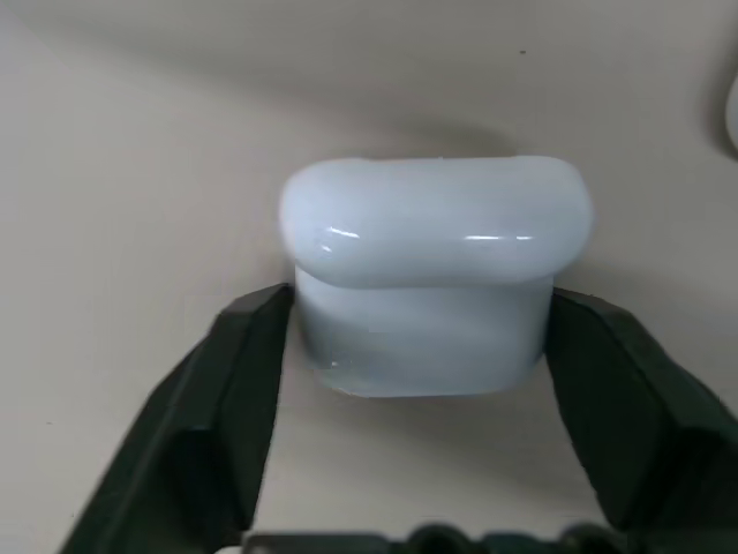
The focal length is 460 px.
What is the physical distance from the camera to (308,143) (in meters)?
0.088

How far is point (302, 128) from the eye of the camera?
0.087m

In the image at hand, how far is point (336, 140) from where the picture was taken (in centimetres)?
8.8

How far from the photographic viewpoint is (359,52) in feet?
0.276

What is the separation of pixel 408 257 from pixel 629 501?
1.96 inches

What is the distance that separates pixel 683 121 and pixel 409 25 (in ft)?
0.187

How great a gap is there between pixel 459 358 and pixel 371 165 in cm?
4.1

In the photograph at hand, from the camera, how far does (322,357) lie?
9.2 cm

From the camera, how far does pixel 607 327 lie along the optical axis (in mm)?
74

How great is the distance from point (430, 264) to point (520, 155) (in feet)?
0.103

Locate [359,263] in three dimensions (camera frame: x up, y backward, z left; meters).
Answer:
(0.003, -0.074, 0.002)

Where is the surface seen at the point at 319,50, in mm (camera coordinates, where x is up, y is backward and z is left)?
(43, -84, 9)

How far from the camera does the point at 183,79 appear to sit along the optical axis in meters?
0.086

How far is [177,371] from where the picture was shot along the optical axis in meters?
0.068

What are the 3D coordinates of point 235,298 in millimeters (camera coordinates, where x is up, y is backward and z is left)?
(-4, -94, 28)

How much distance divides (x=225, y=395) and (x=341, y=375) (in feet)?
0.106

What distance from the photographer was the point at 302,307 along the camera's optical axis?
0.296ft
